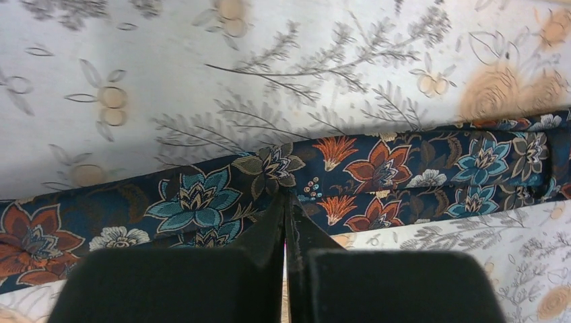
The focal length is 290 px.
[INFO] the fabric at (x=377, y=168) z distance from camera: 6.0 in.
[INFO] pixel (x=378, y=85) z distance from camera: 5.8 in.
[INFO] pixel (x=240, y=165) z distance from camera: 5.3 in.
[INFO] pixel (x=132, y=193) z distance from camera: 4.8 in.
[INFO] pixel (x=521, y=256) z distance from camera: 8.9 in.
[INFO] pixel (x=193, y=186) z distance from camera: 5.1 in.
